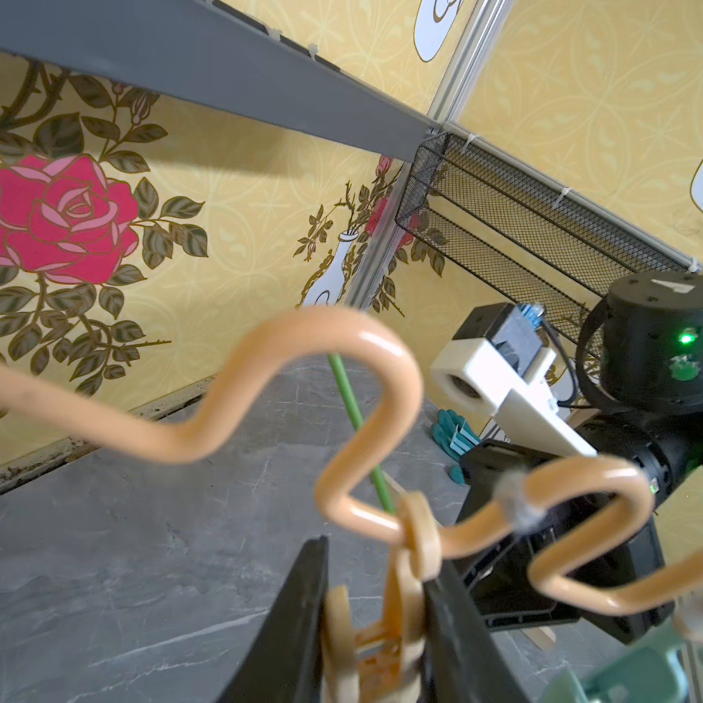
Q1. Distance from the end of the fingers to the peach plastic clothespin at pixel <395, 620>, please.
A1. 2.1 centimeters, roughly.

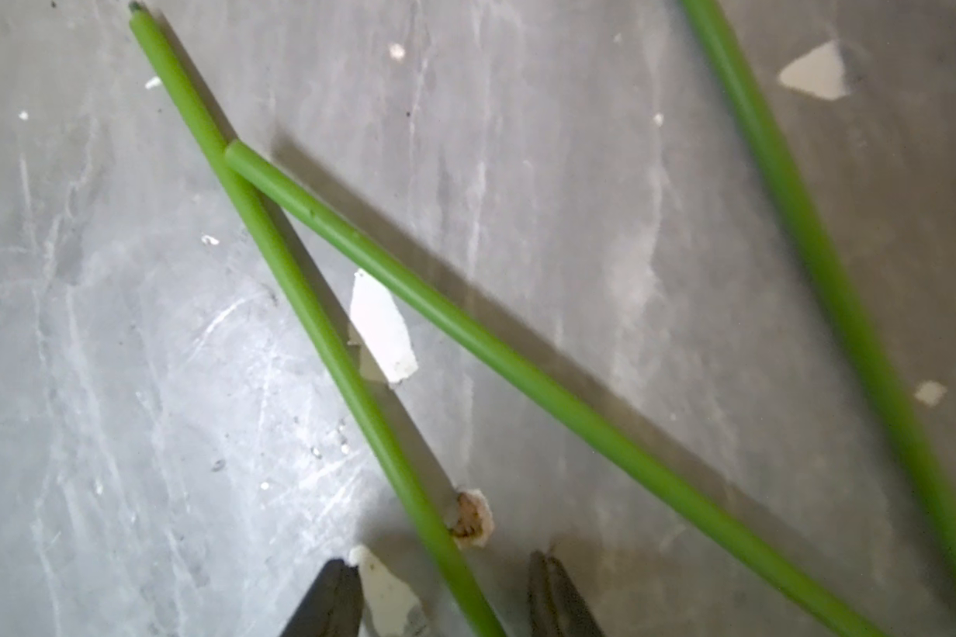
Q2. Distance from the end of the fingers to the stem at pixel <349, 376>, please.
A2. 3.9 centimeters, roughly.

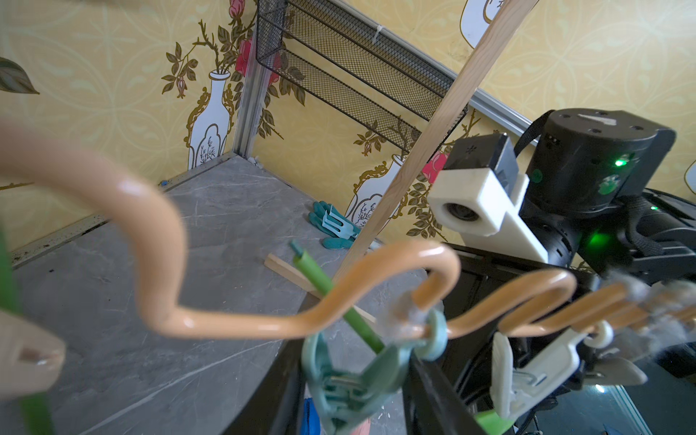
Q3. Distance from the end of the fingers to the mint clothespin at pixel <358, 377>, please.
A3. 1.0 centimeters, roughly.

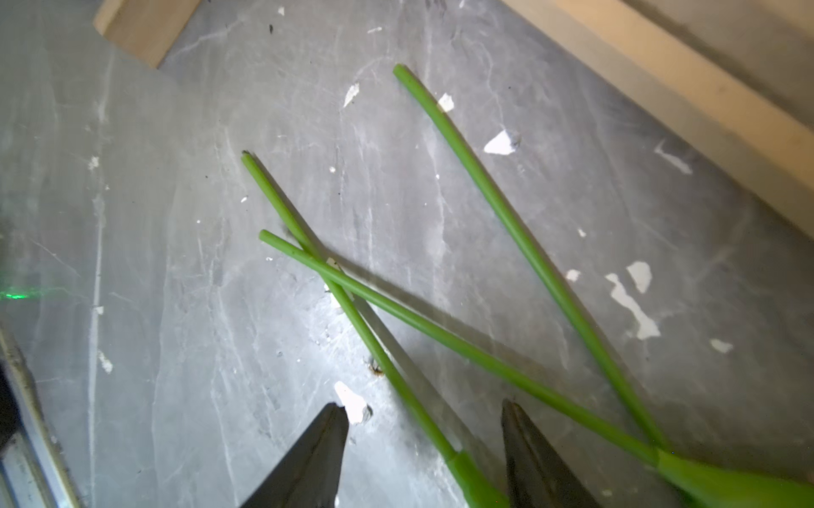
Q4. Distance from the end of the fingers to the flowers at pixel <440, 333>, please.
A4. 2.8 centimeters, roughly.

